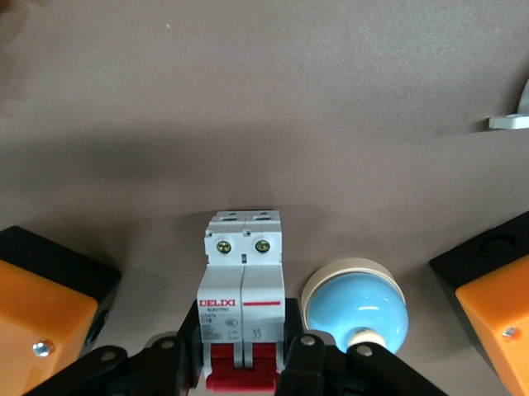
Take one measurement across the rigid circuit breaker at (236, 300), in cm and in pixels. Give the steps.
Physical size: about 3.7 cm
Opposite edges: (197, 300), (284, 300)
Apparent size = 284 - 197 = 87 px
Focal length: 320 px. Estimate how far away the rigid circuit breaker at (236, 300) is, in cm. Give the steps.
Distance = focal length * physical size / apparent size = 320 * 3.7 / 87 = 13.6 cm
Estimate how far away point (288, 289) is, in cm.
20.7
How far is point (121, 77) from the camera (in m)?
0.172
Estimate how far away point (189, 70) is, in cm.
17.0
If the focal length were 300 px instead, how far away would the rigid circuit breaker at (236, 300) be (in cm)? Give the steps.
Distance = focal length * physical size / apparent size = 300 * 3.7 / 87 = 12.8 cm
